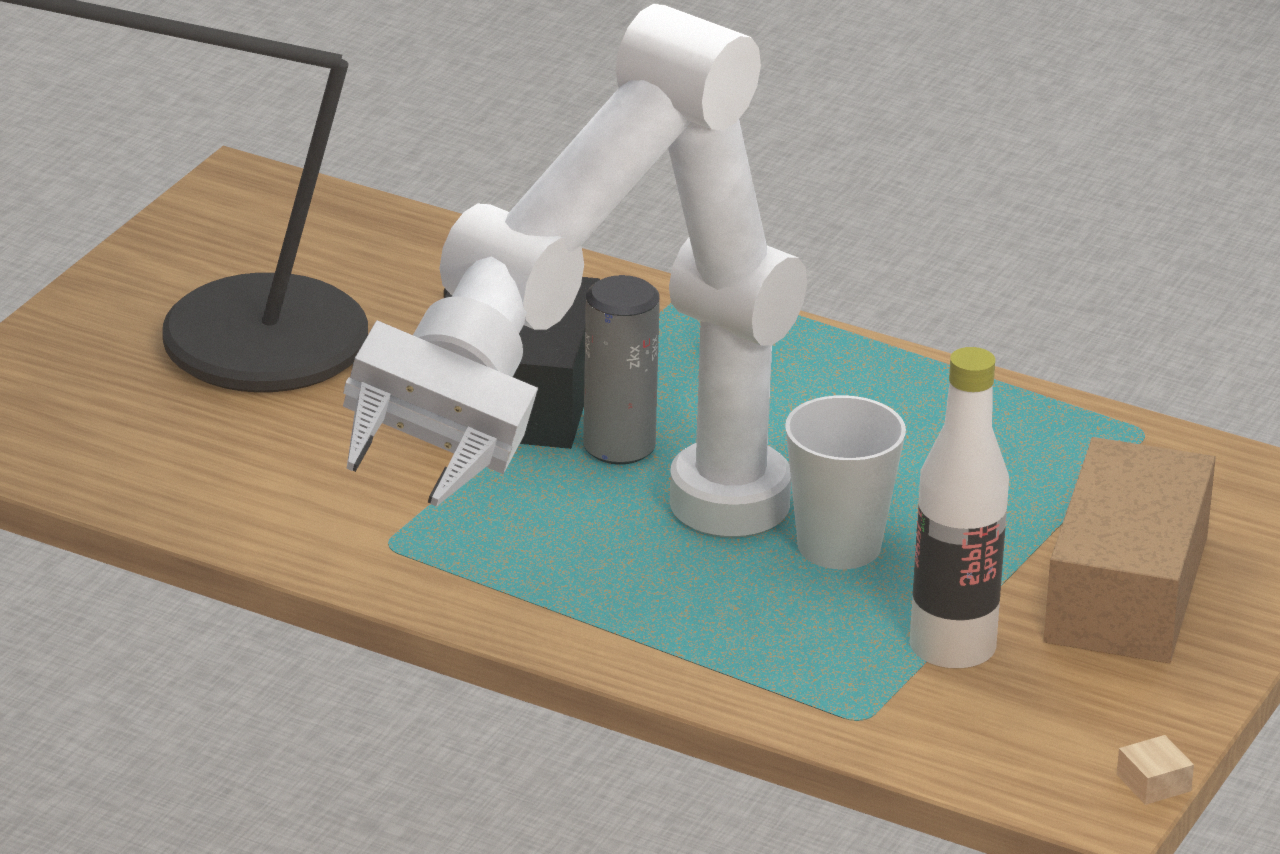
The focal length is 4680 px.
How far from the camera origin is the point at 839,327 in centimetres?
359.0

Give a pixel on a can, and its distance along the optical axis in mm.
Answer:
(621, 369), 3371 mm

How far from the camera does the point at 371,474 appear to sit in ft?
11.16

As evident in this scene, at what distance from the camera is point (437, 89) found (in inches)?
226.26

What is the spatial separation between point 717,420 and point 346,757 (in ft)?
4.48

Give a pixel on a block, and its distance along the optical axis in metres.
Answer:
(1155,769), 3.084 metres

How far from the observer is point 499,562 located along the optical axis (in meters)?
3.31

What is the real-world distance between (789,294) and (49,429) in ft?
1.89

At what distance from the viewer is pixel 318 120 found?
3.45 meters

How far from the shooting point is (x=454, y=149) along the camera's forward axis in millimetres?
5621

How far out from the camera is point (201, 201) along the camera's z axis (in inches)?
146.93

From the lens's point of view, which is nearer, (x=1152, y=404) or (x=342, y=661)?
(x=342, y=661)

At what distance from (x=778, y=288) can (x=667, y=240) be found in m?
2.20

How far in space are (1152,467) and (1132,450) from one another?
0.98 inches

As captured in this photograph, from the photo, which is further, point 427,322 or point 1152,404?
point 1152,404

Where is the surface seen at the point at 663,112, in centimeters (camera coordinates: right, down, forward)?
(1.6, -20.8, 310.3)

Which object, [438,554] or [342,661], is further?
[342,661]

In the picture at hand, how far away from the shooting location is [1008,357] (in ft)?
17.21

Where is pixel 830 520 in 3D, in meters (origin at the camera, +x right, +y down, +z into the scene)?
(0.134, 0.066, 3.284)
